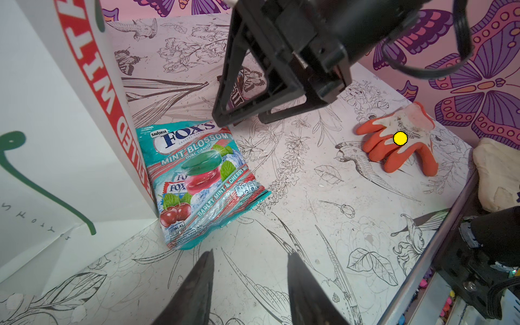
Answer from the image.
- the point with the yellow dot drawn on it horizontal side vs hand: Right.
